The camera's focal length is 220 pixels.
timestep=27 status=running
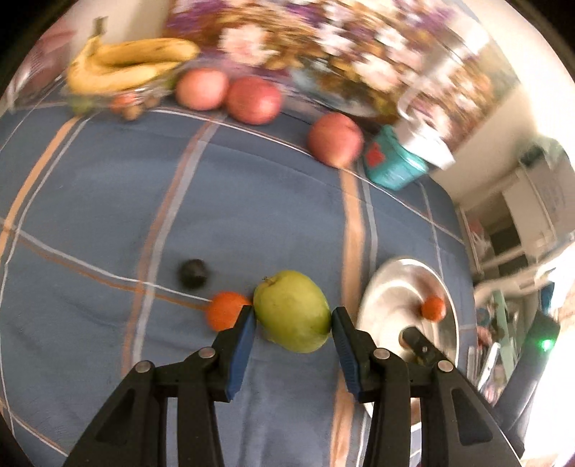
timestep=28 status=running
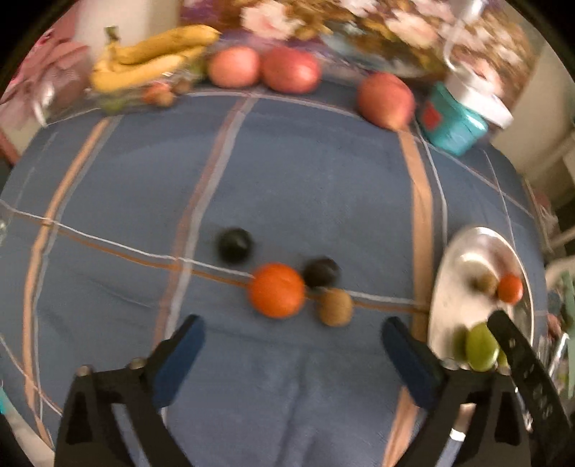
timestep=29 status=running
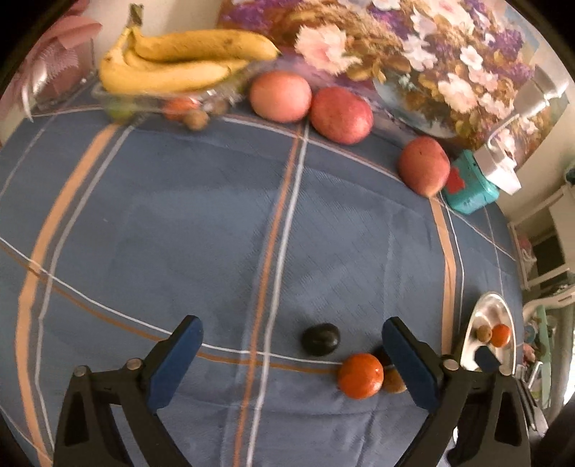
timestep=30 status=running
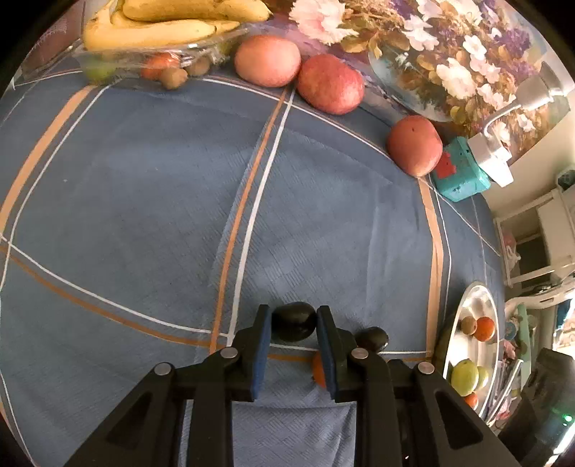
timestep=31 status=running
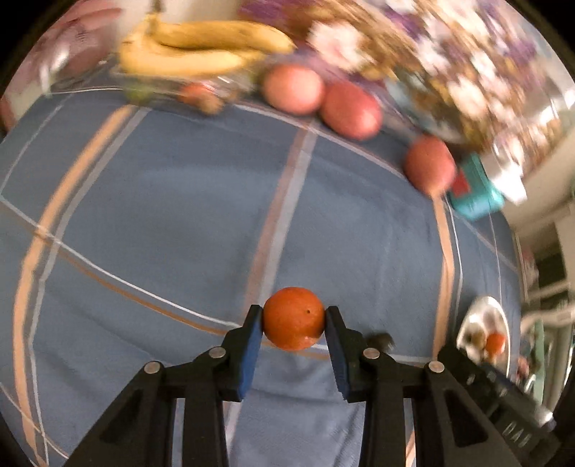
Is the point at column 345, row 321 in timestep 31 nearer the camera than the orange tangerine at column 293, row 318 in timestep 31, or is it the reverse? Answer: It looks like the orange tangerine at column 293, row 318 in timestep 31 is nearer.
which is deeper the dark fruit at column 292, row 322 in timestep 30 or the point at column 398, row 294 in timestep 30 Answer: The point at column 398, row 294 in timestep 30 is the farther one.
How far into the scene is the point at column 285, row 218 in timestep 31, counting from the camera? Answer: 179mm, roughly.
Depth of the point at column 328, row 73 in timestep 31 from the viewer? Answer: 219mm.
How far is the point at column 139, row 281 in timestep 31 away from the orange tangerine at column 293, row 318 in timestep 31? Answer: Roughly 114mm.
